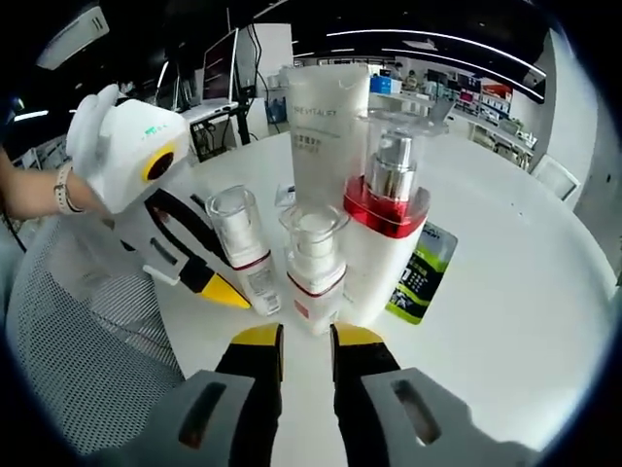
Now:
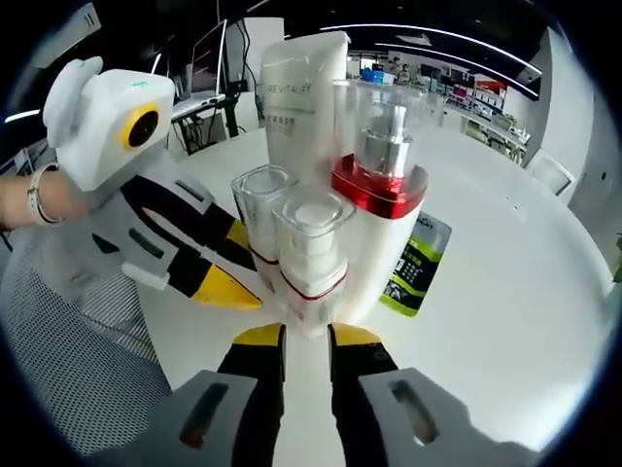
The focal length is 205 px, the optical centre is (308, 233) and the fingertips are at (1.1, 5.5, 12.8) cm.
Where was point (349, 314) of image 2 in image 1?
[355, 318]
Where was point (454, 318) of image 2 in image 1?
[456, 325]
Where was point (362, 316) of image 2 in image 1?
[368, 321]
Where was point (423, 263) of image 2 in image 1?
[428, 273]
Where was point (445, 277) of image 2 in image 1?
[450, 286]
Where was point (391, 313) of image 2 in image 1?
[396, 321]
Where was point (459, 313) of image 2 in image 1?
[461, 320]
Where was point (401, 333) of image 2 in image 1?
[406, 338]
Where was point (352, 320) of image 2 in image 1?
[356, 323]
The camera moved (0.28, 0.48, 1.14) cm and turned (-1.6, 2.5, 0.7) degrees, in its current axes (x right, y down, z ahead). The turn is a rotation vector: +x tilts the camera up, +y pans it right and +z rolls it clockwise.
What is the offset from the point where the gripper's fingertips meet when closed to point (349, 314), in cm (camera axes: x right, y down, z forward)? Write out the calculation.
In image 1: (355, 318)
Lens distortion: small
With the camera's turn undone = (355, 318) rotated by (1.6, -2.5, -0.7) degrees = (346, 310)
Parallax in y = 310 − 314 = -4 px, too small to triangulate
Estimated depth ≈ 13.7 cm
Right of the camera ≈ 2.9 cm
Down from the camera ≈ 5.8 cm
From the fingertips = (right, down, depth) − fingertips = (2.9, 5.8, 13.7) − (1.1, 5.5, 12.8) = (1.8, 0.3, 0.9) cm
If I closed now, would that point be between the fingertips? maybe
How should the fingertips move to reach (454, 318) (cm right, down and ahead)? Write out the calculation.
In image 1: (456, 325)
Lens distortion: too large to triangulate
Estimated depth ≈ 14.7 cm
Right of the camera ≈ 13.9 cm
Down from the camera ≈ 8.1 cm
From the fingertips = (right, down, depth) − fingertips = (13.9, 8.1, 14.7) − (1.1, 5.5, 12.8) = (12.8, 2.6, 1.9) cm
If I closed now, would that point be between the fingertips? no
